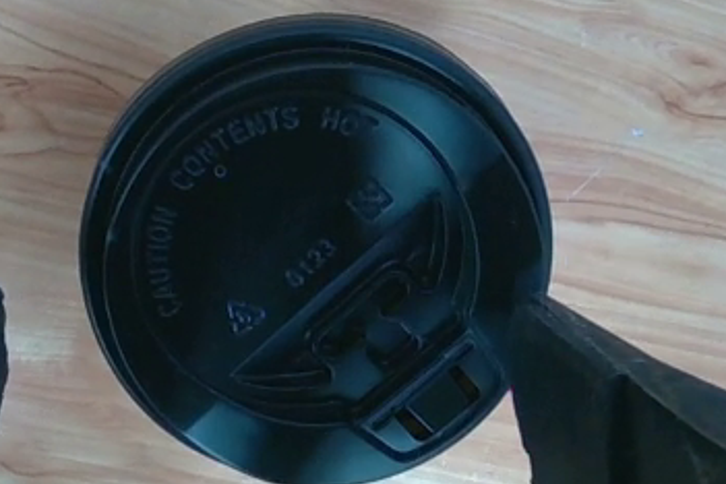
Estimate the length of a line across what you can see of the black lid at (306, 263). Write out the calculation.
Physical span ≈ 8.5 cm
Opposite edges: (229, 464), (398, 28)
Span in pixels = sqrt((398 - 229)^2 + (464 - 28)^2) = 468 px
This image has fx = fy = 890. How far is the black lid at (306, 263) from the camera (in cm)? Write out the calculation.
Depth = focal length * physical span / span in pixels = 890 * 8.5 / 468 = 16.2 cm
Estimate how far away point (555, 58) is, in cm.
27.0
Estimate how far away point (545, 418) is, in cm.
12.6
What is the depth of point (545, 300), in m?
0.136
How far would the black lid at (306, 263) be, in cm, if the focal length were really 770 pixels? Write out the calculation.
Depth = focal length * physical span / span in pixels = 770 * 8.5 / 468 = 14.0 cm
